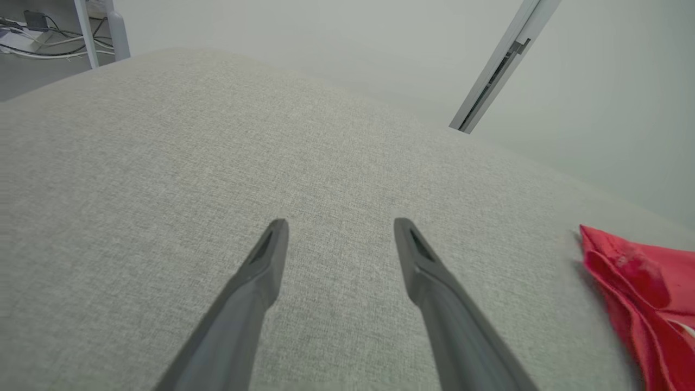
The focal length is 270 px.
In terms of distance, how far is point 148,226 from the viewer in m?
0.151

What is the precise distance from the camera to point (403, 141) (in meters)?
0.310

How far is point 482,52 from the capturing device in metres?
0.622

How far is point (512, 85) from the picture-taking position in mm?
658

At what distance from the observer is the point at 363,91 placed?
0.727 metres

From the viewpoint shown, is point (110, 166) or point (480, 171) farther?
point (480, 171)

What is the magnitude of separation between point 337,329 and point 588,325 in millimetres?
186

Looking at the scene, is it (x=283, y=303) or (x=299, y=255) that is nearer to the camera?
(x=283, y=303)

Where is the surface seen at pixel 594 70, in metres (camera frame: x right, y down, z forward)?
(0.584, -0.279, 0.603)

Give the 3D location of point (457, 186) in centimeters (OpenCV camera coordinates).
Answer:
(11.0, -0.2, 26.4)

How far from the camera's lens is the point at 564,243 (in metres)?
0.247

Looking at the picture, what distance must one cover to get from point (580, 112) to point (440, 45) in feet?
1.330

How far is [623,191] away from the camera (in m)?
0.778

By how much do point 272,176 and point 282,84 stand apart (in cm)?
19.2

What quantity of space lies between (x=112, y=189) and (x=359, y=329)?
0.170 metres

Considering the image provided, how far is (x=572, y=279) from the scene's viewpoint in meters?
0.213

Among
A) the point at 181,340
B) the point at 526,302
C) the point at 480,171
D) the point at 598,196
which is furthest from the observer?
the point at 598,196

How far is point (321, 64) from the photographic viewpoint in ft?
2.298

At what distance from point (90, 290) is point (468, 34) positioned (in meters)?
0.744

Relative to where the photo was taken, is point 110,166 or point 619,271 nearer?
point 110,166

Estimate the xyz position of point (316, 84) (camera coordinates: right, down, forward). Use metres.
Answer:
(-0.041, -0.148, 0.383)

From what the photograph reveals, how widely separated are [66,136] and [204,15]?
64.8cm

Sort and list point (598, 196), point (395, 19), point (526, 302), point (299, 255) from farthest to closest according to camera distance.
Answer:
1. point (395, 19)
2. point (598, 196)
3. point (526, 302)
4. point (299, 255)
